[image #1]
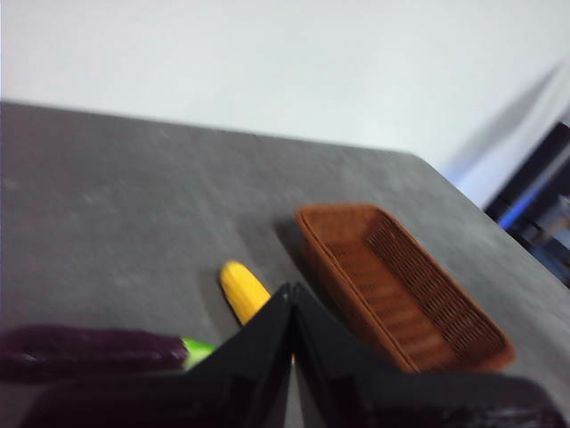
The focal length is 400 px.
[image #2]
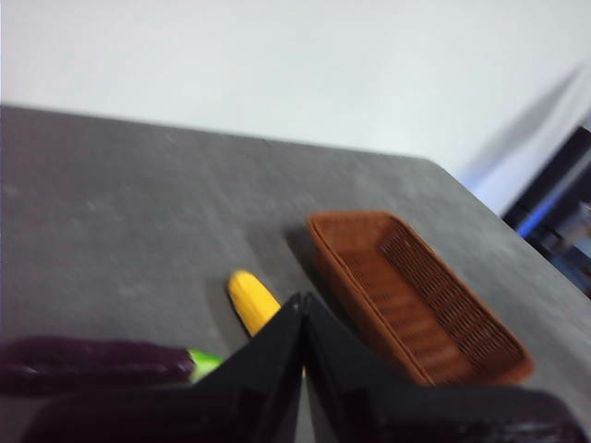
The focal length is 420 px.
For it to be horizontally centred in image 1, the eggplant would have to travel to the right.
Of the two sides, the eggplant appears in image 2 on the left.
